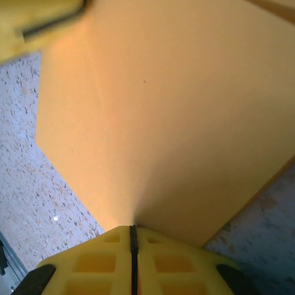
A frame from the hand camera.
1. I need to know which is nearer the camera, the spot at (x=175, y=265) or the spot at (x=45, y=177).
The spot at (x=175, y=265)
2. Distance, the broad orange panel near (x=180, y=110) to the spot at (x=175, y=265)?
44 millimeters
3. Which is at a greater distance from the camera, the spot at (x=205, y=194) or the spot at (x=64, y=170)?
The spot at (x=64, y=170)
